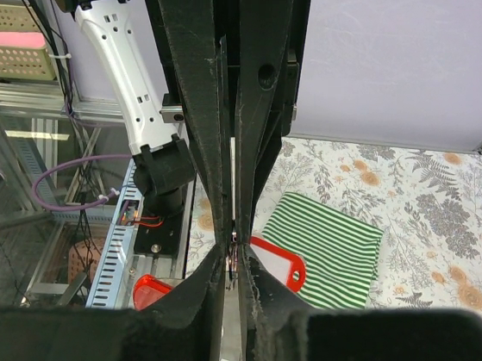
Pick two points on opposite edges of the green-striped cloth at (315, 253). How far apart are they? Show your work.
Physical size ≈ 18.9 cm
Edges: (263, 231), (373, 278)
Size in pixels = √((373 − 263)² + (278 − 231)²) = 120 px
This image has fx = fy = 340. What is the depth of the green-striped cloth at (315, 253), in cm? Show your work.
Depth = focal length × physical size / size in pixels = 340 × 18.9 / 120 = 53.5 cm
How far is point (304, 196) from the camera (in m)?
0.625
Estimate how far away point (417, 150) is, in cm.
77.6
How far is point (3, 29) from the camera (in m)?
0.924
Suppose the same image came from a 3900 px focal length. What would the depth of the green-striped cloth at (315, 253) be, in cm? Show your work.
Depth = focal length × physical size / size in pixels = 3900 × 18.9 / 120 = 614.2 cm
